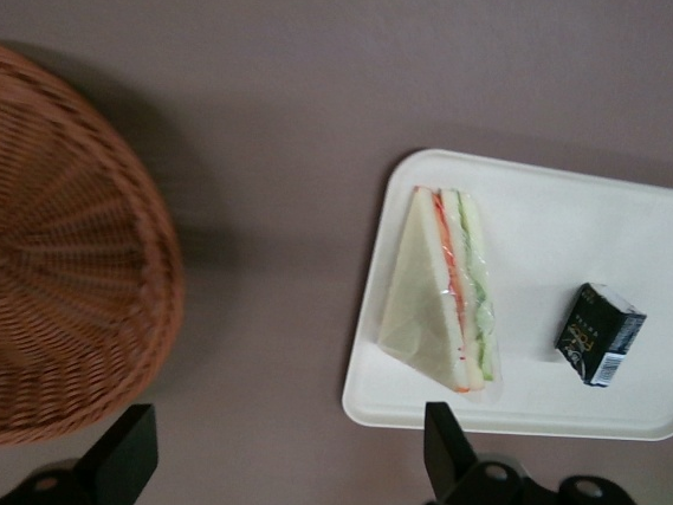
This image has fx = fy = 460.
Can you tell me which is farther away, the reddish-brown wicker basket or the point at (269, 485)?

That's the point at (269, 485).

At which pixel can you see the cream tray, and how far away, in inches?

(665, 234), 15 inches

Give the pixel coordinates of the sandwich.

(446, 291)

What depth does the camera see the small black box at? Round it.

Around 15 inches.

